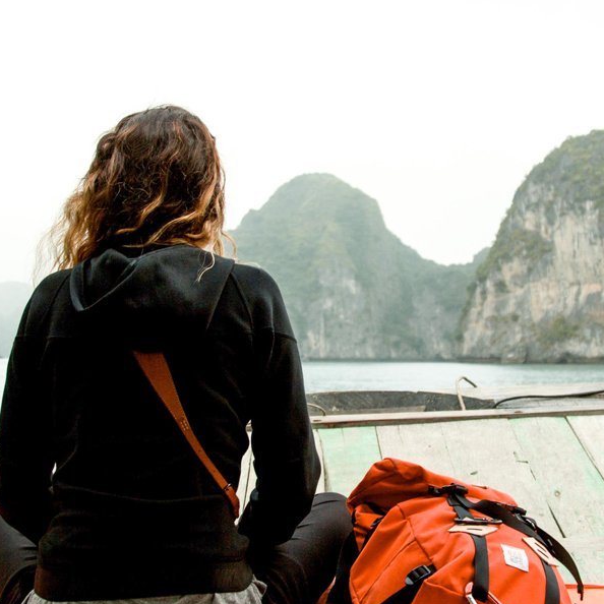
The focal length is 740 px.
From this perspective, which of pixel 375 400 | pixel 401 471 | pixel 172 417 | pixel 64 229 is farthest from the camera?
pixel 375 400

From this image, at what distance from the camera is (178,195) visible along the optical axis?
1644mm

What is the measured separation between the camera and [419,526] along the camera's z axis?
1832mm

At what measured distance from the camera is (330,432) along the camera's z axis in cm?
422

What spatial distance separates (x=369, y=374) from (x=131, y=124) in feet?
200

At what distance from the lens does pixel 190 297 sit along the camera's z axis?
1434 mm

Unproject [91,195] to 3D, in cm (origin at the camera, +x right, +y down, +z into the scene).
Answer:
(-46, -24, 166)

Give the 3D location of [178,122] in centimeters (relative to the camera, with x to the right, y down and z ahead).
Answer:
(-27, -41, 167)

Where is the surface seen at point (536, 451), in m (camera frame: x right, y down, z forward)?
(1.20, 0.76, 3.73)

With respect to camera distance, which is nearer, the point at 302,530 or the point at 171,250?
the point at 171,250

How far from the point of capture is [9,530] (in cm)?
193

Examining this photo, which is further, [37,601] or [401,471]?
[401,471]

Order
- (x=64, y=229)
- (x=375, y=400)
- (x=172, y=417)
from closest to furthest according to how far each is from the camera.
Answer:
(x=172, y=417), (x=64, y=229), (x=375, y=400)

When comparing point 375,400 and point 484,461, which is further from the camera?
point 375,400

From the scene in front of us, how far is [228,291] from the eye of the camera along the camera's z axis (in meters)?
1.51

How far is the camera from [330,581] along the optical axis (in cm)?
194

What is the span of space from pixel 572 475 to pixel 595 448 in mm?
322

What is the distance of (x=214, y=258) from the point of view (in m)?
1.53

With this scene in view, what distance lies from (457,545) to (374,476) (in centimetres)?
50

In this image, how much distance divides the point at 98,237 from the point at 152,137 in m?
0.25

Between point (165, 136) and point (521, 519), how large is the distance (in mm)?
1336

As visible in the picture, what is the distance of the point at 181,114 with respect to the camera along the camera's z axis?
170 cm

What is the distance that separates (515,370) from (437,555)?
70487 millimetres
